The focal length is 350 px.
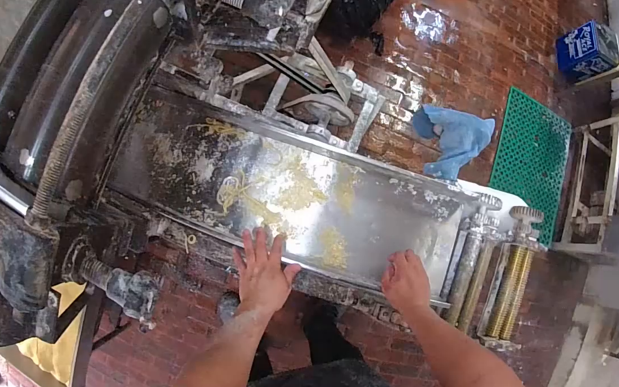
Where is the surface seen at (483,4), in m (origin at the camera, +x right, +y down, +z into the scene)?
(1.002, -1.118, 1.649)

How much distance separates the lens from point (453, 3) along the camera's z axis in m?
1.59

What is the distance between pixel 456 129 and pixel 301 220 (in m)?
0.42

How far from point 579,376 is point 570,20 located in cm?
245.6

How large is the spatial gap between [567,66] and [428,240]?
1.70 m

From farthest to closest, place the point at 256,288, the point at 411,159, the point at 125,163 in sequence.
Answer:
1. the point at 411,159
2. the point at 125,163
3. the point at 256,288

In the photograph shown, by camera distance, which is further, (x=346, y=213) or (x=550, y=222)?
(x=550, y=222)

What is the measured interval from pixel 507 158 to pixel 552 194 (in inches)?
15.32

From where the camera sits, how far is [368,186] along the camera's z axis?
0.79 metres

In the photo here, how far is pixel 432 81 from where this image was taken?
1527 millimetres

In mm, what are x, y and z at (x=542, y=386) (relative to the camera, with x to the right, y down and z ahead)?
(1368, 1270, 1561)

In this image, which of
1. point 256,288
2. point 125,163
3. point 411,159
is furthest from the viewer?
point 411,159

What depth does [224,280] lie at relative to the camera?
1389 millimetres

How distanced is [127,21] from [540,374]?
7.604 feet

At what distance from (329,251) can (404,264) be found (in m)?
0.18

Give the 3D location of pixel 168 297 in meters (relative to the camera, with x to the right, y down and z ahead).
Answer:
(-0.598, 0.440, 1.334)

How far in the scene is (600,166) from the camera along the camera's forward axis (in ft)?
5.17

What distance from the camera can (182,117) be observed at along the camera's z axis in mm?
809

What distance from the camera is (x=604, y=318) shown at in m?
1.41

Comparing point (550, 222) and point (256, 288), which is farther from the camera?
point (550, 222)

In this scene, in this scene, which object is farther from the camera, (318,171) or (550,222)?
(550,222)

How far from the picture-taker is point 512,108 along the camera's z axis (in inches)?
62.76

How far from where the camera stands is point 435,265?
77.6 cm
